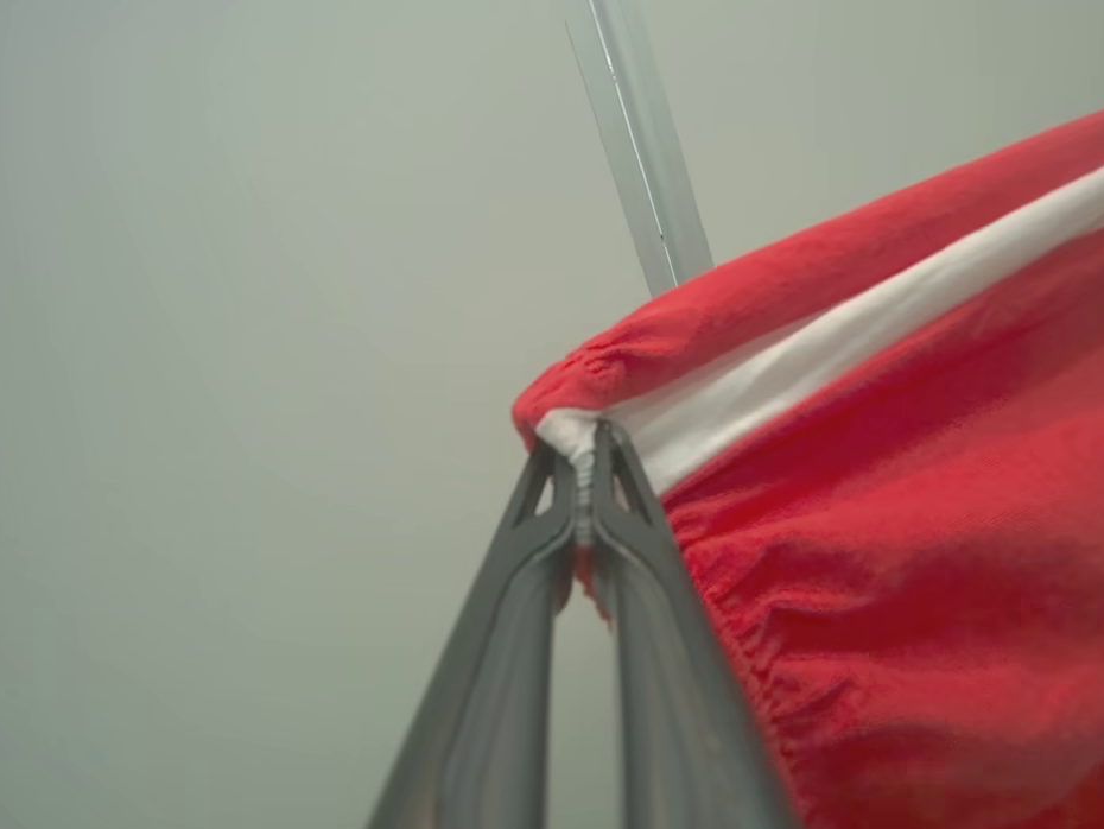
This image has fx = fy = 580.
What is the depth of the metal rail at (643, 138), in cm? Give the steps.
Actual span ≈ 7.0 cm
Edges: (604, 150), (675, 129)
Span in the image = √((675 − 604)² + (150 − 129)²) = 74 px
Depth = focal length × actual span / span in the image = 580 × 7.0 / 74 = 54.9 cm
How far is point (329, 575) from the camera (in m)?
0.472
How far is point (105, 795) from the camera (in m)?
0.431
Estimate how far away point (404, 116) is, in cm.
47.1
